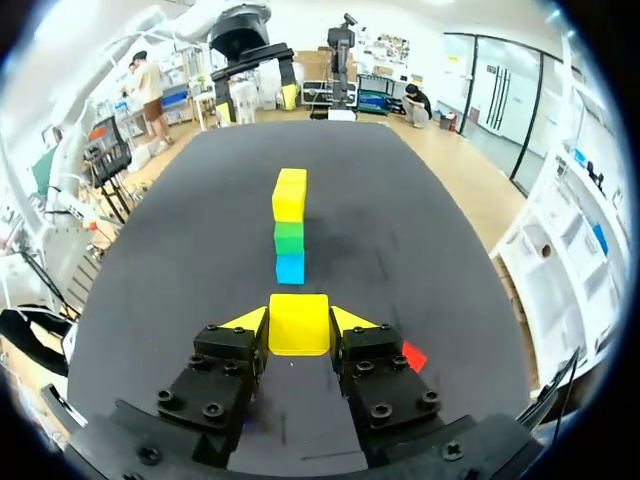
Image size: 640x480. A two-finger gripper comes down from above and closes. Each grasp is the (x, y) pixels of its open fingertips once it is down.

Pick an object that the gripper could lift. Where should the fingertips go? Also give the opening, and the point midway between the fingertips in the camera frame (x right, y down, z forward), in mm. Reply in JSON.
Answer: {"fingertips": [[266, 216], [315, 217]], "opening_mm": 55, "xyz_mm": [-18, -18, 234]}

